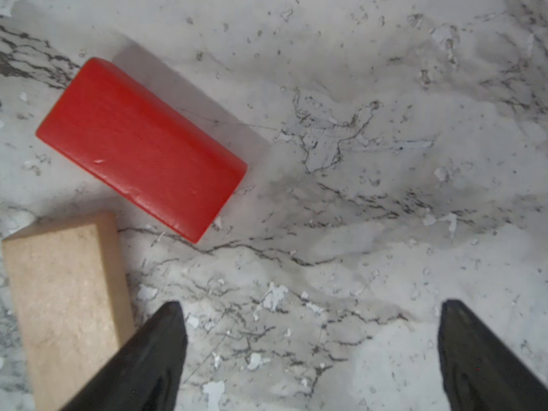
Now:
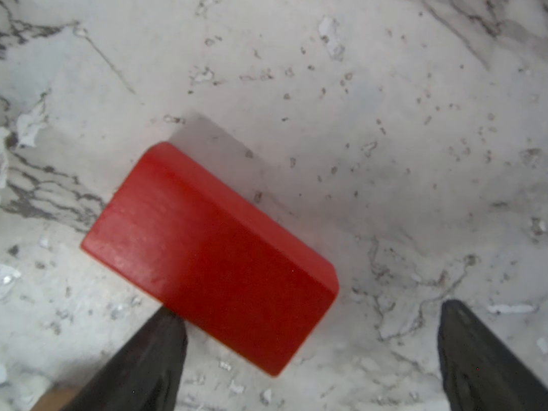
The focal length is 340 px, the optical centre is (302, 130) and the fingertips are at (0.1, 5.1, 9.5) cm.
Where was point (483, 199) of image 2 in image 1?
[381, 55]
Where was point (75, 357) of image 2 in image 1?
[54, 195]
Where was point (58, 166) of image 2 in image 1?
[31, 33]
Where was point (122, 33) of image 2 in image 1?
out of view
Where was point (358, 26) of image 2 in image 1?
out of view
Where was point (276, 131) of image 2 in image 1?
[210, 1]
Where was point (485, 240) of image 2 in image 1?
[385, 88]
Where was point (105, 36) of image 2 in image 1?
out of view
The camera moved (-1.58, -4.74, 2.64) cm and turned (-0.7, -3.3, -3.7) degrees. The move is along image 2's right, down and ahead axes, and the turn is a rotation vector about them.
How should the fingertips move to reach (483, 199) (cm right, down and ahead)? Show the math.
Same point in image 1: (381, 55)
Lens distortion: small, but non-square pixels can throw off triangulation
Depth by eye ≈ 10.7 cm
Right of the camera ≈ 5.7 cm
Down from the camera ≈ 2.0 cm
Offset = (right, down, depth) - fingertips = (5.7, 2.0, 10.7) - (0.1, 5.1, 9.5) = (5.6, -3.1, 1.2) cm
Would closing now pinch that exact spot? no
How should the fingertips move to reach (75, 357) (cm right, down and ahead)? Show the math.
Same point in image 1: (54, 195)
Lens distortion: small
With the camera's turn undone = (54, 195) rotated by (0.7, 3.3, 3.7) degrees = (80, 173)
Disparity in y = 173 - 357 = -184 px
Pixels from centre = 173 - 130 = 43 px
Depth = (focal length * move down - pixels from centre * move ahead) / disparity = (340 * (-4.74) - 43 * 2.64) / (-184) = (-1611.6 - 113.52) / (-184) = -1725.12 / (-184) = 9.4 cm
Right of the camera ≈ -6.3 cm
Down from the camera ≈ 5.8 cm
Offset = (right, down, depth) - fingertips = (-6.3, 5.8, 9.4) - (0.1, 5.1, 9.5) = (-6.4, 0.7, -0.1) cm
Would closing now pinch that exact spot? no
